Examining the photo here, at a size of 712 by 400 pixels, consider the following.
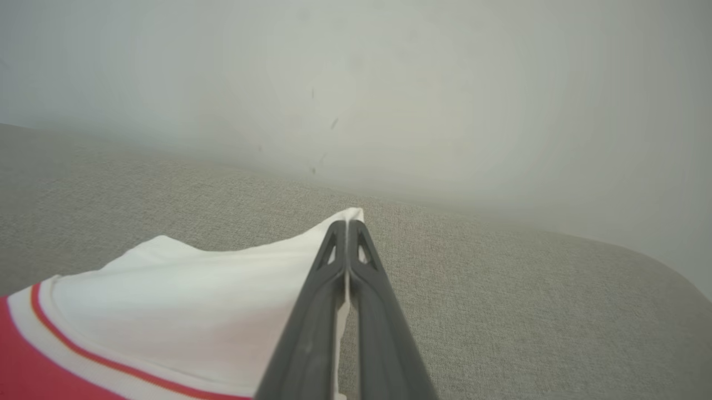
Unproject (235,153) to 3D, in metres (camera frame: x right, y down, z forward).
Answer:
(-0.198, -0.074, 0.450)

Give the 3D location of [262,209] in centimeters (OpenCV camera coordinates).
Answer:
(-8.4, 1.0, 24.8)

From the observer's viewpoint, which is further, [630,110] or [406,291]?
[630,110]

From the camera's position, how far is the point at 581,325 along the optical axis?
19.8 centimetres

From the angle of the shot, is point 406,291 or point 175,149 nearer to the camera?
point 406,291

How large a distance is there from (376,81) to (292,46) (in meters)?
0.109

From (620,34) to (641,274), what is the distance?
243mm

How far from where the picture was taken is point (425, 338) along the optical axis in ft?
0.567

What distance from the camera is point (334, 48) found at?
0.318m

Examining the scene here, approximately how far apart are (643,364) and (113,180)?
46.1 cm

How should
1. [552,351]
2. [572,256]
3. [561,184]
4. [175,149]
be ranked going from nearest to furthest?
[552,351], [572,256], [561,184], [175,149]

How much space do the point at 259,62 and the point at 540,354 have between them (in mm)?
407

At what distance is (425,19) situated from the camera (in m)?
0.284

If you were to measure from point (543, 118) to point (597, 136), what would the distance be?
0.242 feet

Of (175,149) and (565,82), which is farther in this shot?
(175,149)

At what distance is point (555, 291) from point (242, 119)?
1.404 feet

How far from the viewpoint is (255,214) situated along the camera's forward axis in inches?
9.46

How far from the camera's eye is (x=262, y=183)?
0.282 m

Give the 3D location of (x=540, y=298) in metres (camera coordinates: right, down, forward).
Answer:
(0.147, 0.080, 0.213)

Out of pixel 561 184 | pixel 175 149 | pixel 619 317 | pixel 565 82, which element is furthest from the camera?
pixel 175 149

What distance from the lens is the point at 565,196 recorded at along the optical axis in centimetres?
38.8

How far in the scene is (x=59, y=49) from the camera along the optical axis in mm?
382

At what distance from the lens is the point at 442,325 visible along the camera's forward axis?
0.182m
